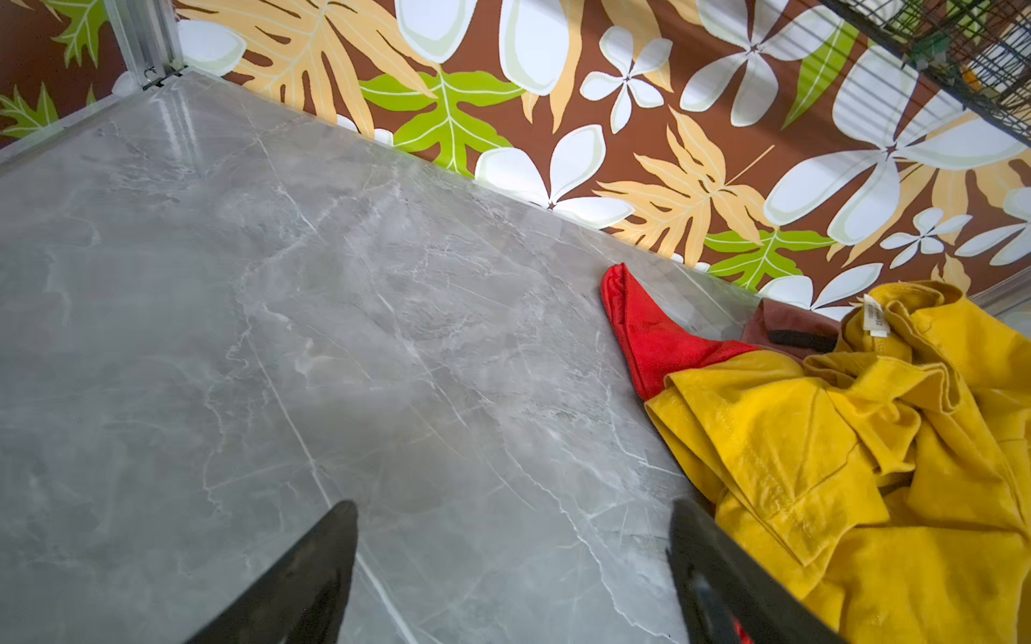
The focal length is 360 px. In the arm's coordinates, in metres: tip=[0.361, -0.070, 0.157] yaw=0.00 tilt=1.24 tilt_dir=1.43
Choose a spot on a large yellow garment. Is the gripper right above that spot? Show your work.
Large yellow garment: pixel (857, 459)
Spot straight below the gripper: (408, 605)
Error right in the image ~ 0.270 m
Error up in the image ~ 0.071 m
Image right, in the arm's axes = (cos(yaw), sin(yaw)) = (cos(0.00), sin(0.00)) = (1.000, 0.000)
Image up, in the arm's axes = (-sin(yaw), cos(yaw)) = (0.000, 1.000)
Move = error right * image right + error up * image up = 0.270 * (1.000, 0.000) + 0.071 * (0.000, 1.000) = (0.270, 0.071) m
Target = tip + move = (0.361, -0.070) + (0.270, 0.071) = (0.631, 0.001) m
Length of the move = sqrt(0.270**2 + 0.071**2) = 0.279 m
Lined up (within 0.02 m)? 0.279 >= 0.02, so no
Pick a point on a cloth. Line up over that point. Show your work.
Cloth: pixel (660, 347)
Spot straight below the gripper: (408, 605)
Error right in the image ~ 0.197 m
Error up in the image ~ 0.188 m
Image right, in the arm's axes = (cos(yaw), sin(yaw)) = (cos(0.00), sin(0.00)) = (1.000, 0.000)
Image up, in the arm's axes = (-sin(yaw), cos(yaw)) = (0.000, 1.000)
Move = error right * image right + error up * image up = 0.197 * (1.000, 0.000) + 0.188 * (0.000, 1.000) = (0.197, 0.188) m
Target = tip + move = (0.361, -0.070) + (0.197, 0.188) = (0.558, 0.118) m
Length of the move = sqrt(0.197**2 + 0.188**2) = 0.272 m
Lined up before the move (within 0.02 m)? 0.272 >= 0.02, so no
